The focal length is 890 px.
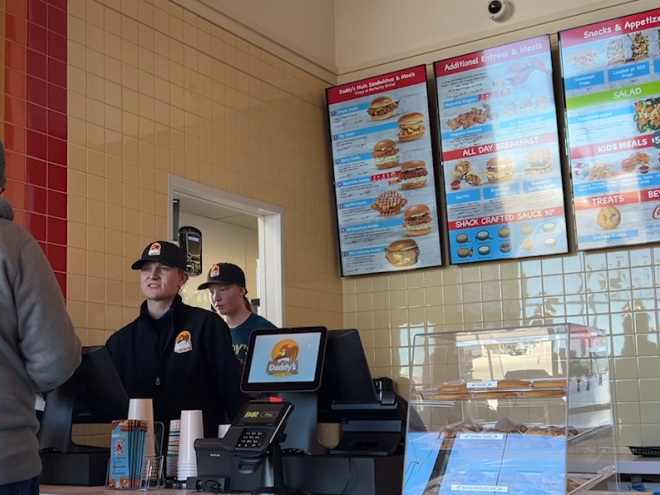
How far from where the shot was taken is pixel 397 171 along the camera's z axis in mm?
5508

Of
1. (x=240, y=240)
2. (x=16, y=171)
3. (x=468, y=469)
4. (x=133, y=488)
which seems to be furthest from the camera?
(x=240, y=240)

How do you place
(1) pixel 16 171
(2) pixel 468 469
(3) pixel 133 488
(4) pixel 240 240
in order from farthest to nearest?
(4) pixel 240 240 → (1) pixel 16 171 → (3) pixel 133 488 → (2) pixel 468 469

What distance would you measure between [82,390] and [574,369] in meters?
1.76

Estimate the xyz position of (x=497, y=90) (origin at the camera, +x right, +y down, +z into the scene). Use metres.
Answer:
(0.98, -0.92, 5.19)

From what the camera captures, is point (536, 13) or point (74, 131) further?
point (536, 13)

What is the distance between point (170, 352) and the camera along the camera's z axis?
3763mm

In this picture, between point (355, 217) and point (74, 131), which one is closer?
point (74, 131)

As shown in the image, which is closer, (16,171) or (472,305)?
(16,171)

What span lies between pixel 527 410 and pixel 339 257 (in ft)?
12.4

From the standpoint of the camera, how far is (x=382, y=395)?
8.80 ft

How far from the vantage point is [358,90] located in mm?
5672

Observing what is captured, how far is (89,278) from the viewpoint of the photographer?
3937 millimetres

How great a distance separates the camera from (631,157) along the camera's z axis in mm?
4747

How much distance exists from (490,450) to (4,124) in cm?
255

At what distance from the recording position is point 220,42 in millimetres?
4925

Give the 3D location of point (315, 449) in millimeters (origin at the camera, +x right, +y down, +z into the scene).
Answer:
(-43, 598, 2627)

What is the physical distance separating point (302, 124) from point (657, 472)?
2.94 metres

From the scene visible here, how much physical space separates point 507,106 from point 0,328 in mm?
3748

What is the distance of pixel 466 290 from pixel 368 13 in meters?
1.99

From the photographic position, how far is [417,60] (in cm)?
565

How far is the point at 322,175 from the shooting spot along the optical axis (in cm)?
575

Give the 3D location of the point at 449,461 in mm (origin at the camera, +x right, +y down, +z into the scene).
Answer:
(278, 498, 2067)
